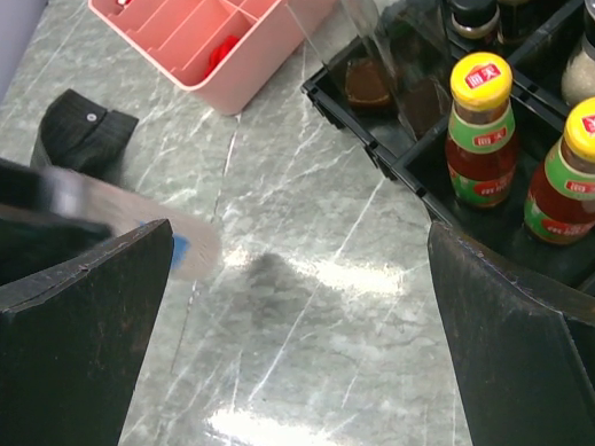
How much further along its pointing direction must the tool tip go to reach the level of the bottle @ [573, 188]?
3.3 in
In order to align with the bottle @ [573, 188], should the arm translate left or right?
right
